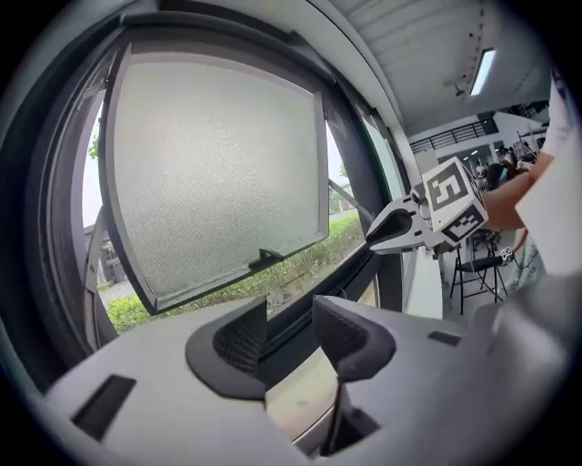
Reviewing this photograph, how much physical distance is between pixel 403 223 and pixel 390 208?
0.036 meters

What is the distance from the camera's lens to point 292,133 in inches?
19.91

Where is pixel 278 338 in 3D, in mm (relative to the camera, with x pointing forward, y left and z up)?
(164, 15, -150)

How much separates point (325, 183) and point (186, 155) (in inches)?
22.85

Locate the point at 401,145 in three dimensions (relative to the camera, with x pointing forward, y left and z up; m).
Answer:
(2.065, -2.286, 1.768)

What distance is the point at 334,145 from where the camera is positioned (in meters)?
0.589

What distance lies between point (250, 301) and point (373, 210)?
0.596m

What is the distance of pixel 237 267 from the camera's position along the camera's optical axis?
45.8cm

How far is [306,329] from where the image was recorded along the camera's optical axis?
0.186 meters

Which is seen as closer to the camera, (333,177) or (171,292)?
(171,292)

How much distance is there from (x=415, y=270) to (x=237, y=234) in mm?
1661

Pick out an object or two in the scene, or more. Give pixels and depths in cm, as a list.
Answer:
- sash (217, 163): 35.6 cm

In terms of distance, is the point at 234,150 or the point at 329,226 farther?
the point at 329,226

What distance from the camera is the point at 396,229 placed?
22.5 centimetres

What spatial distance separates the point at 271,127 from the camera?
440 mm

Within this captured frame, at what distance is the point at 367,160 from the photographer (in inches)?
19.29

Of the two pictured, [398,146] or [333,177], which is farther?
[398,146]

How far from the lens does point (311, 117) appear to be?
55.4 cm
